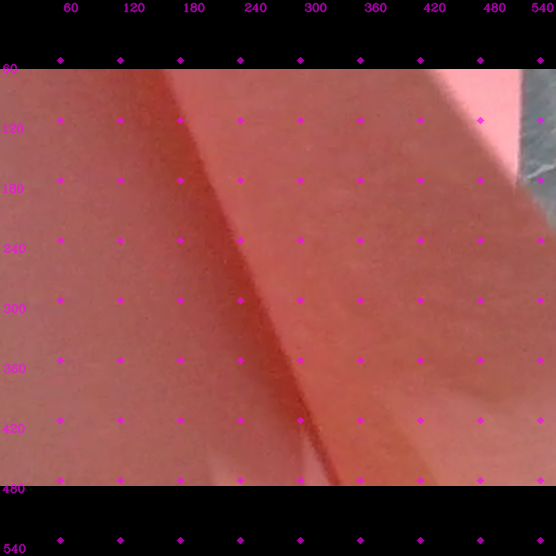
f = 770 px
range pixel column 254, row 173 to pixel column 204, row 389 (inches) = 1
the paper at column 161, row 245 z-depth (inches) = 3
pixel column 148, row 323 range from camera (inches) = 3
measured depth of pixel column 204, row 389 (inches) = 3
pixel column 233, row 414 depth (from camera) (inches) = 3
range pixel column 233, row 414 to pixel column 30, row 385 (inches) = 1
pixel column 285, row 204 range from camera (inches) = 3
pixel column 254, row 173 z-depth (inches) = 3
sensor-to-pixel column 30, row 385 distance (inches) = 3
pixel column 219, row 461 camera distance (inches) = 3
